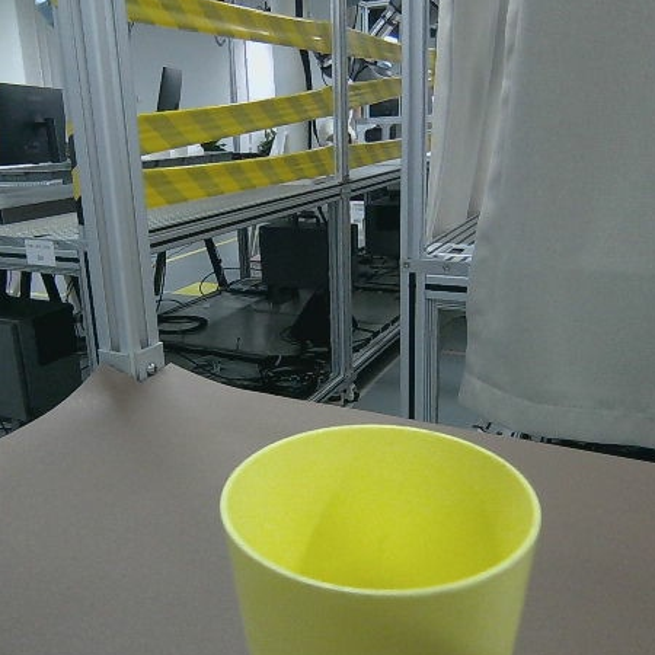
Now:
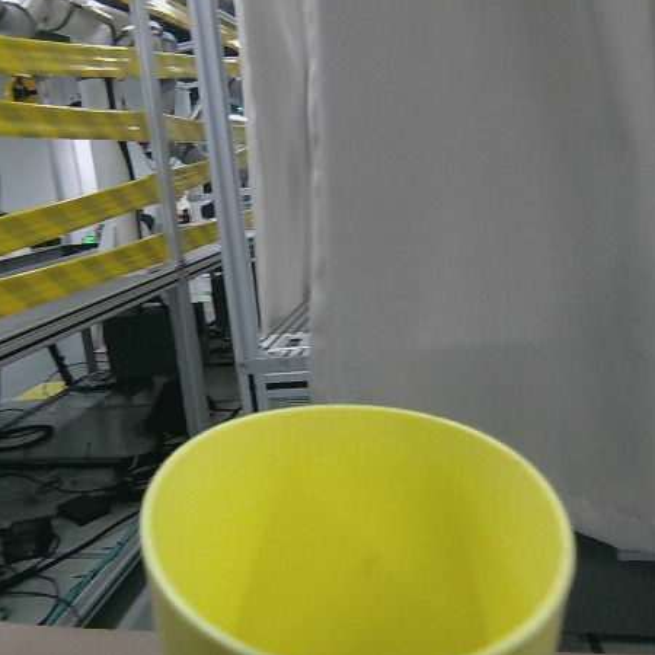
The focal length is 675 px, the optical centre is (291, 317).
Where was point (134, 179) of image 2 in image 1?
[311, 89]
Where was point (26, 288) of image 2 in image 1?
[208, 179]
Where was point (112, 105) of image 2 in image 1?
[299, 14]
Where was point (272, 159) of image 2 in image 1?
[460, 70]
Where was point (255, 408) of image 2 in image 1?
[412, 305]
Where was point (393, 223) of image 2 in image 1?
[577, 138]
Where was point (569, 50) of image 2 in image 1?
out of view
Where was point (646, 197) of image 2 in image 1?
out of view
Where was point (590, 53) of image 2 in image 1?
out of view
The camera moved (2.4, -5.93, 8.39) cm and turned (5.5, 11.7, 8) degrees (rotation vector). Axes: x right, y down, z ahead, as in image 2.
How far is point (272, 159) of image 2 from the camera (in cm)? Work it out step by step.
Same point in image 1: (460, 70)
Lens distortion: small
With the camera's turn undone = (460, 70) rotated by (-5.5, -11.7, -8) degrees = (287, 136)
Disparity in y = 136 - 159 = -23 px
Pixels from centre = 136 - 317 = -181 px
Depth = (focal length * move down - pixels from centre * move ahead) / disparity = (675 * (-5.93) - (-181) * 8.39) / (-23) = (-4002.75 - (-1518.59)) / (-23) = -2484.16 / (-23) = 108.0 cm
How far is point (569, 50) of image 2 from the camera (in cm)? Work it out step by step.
Same point in image 1: out of view, so can't triangulate
Depth by eye ≈ 75.2 cm
